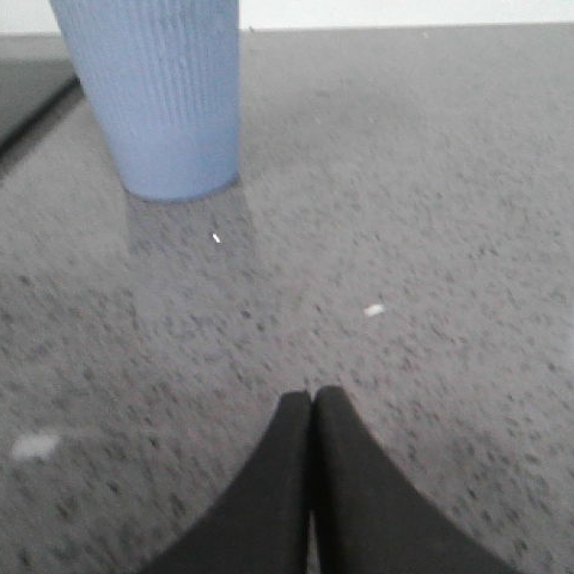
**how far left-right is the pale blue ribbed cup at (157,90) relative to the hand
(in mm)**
Left 61 millimetres

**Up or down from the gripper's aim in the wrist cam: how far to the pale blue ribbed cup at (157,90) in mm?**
Up 58 millimetres

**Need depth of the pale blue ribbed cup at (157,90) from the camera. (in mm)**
230 millimetres

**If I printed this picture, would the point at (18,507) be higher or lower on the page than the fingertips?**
Lower

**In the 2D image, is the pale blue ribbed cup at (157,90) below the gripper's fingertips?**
No

